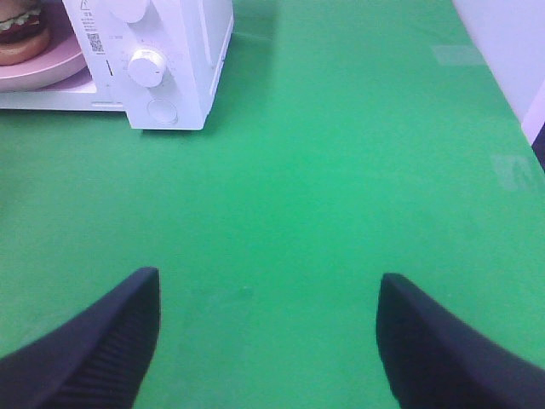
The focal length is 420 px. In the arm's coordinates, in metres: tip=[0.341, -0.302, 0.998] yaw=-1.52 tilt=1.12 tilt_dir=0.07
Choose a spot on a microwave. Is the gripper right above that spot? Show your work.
Microwave: pixel (188, 50)
Where the gripper would land: below the image
Error right in the image ≈ -0.087 m
Error up in the image ≈ 0.352 m
Image right, in the arm's axes = (cos(yaw), sin(yaw)) = (cos(-1.52), sin(-1.52)) = (0.051, -0.999)
Image up, in the arm's axes = (-sin(yaw), cos(yaw)) = (0.999, 0.051)
Move = error right × image right + error up × image up = -0.087 × (0.051, -0.999) + 0.352 × (0.999, 0.051) = (0.347, 0.105) m
Target = tip + move = (0.341, -0.302) + (0.347, 0.105) = (0.688, -0.197) m
Length of the move = √(0.347² + 0.105²) = 0.363 m
Lined up (within 0.02 m)? 0.363 ≥ 0.02, so no
